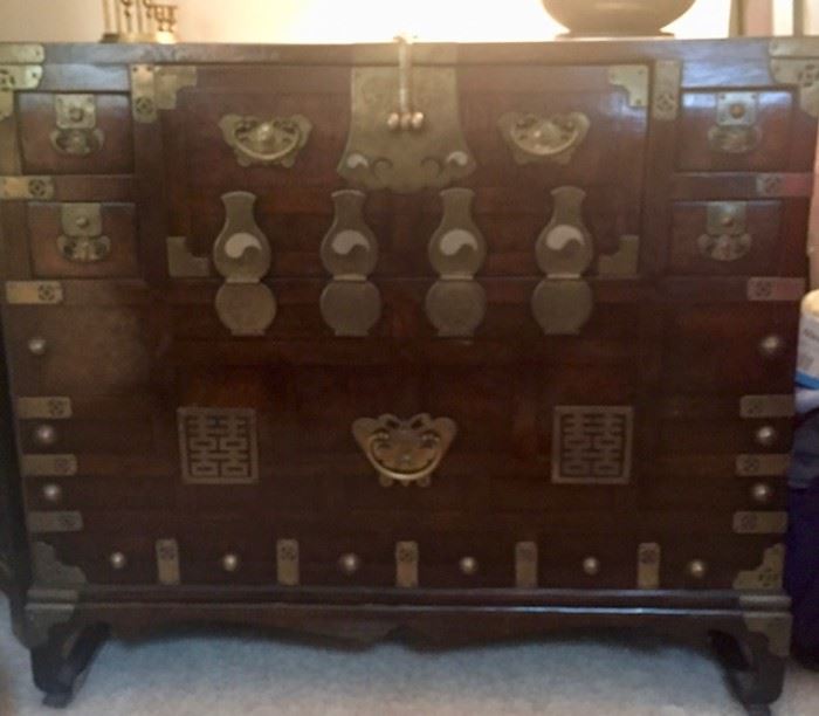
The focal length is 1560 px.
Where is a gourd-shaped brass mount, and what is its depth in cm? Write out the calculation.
Location: (350, 269)
Edges: (348, 190), (351, 336)
Apparent size = √((351 − 348)² + (336 − 190)²) = 146 px
Physical size ≈ 16.3 cm
Depth = focal length × physical size ÷ apparent size = 1560 × 16.3 ÷ 146 = 174.2 cm
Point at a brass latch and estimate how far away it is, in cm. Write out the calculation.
Location: (76, 125)
Edges: (71, 95), (81, 156)
Apparent size = √((81 − 71)² + (156 − 95)²) = 62 px
Physical size ≈ 6.8 cm
Depth = focal length × physical size ÷ apparent size = 1560 × 6.8 ÷ 62 = 171.1 cm
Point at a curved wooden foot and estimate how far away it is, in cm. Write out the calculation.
Location: (66, 662)
Edges: (43, 703), (94, 625)
Apparent size = √((94 − 43)² + (703 − 625)²) = 93 px
Physical size ≈ 11.4 cm
Depth = focal length × physical size ÷ apparent size = 1560 × 11.4 ÷ 93 = 191.2 cm
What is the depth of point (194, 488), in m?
1.831
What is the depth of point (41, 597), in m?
1.856
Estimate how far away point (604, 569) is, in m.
1.841
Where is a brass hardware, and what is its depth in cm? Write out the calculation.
Location: (411, 145)
Edges: (403, 42), (406, 192)
Apparent size = √((406 − 403)² + (192 − 42)²) = 150 px
Physical size ≈ 16.4 cm
Depth = focal length × physical size ÷ apparent size = 1560 × 16.4 ÷ 150 = 170.6 cm
